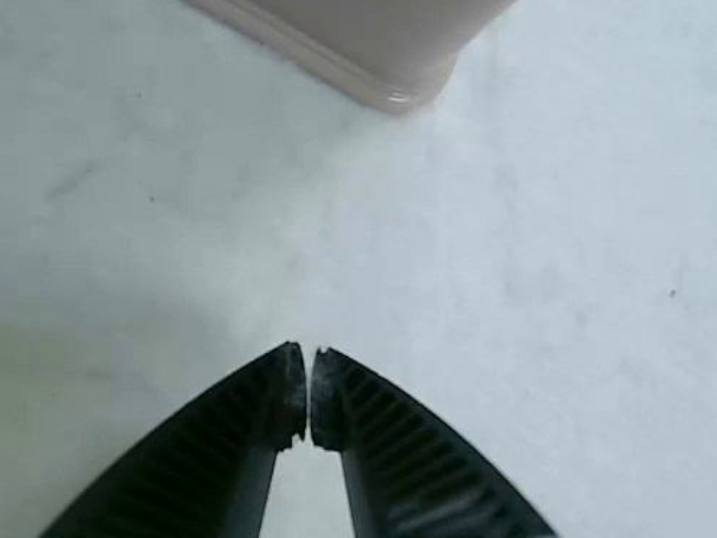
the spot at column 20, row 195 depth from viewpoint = 14.8 cm
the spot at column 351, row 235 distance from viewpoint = 17.2 cm
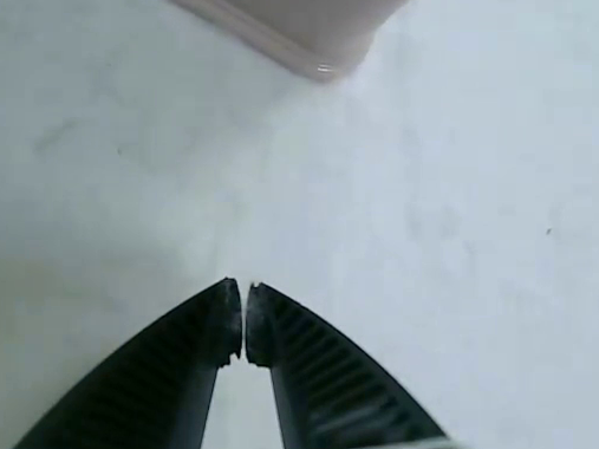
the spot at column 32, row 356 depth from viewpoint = 13.6 cm
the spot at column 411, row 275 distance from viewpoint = 18.0 cm
